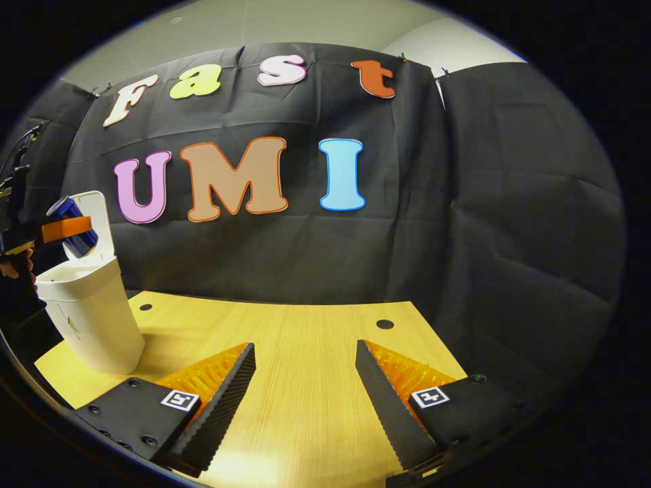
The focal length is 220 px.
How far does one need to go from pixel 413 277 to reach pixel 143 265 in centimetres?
107.0

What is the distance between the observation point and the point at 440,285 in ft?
2.718

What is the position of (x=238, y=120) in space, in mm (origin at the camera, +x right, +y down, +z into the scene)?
(-272, -491, 612)

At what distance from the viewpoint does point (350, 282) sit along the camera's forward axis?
30.57 inches

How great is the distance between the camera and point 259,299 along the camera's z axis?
768 millimetres

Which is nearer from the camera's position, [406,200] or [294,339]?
[294,339]

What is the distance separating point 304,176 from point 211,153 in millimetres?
334

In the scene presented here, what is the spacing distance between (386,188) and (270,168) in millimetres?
382

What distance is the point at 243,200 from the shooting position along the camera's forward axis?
0.686 m

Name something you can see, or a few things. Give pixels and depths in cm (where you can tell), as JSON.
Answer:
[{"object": "bin", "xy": [90, 318]}, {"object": "can", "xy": [86, 244]}, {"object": "table", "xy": [304, 339], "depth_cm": 53.6}]

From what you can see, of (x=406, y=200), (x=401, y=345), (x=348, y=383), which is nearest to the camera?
(x=348, y=383)

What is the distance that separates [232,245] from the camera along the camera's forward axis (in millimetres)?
713

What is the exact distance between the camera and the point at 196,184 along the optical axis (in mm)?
648

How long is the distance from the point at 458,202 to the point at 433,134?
0.992 feet

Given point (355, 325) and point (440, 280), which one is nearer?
point (355, 325)

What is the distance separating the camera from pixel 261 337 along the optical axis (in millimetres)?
525

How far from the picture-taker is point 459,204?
72.5 centimetres

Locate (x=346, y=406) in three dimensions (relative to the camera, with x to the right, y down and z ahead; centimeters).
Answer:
(5.2, 32.5, 29.9)
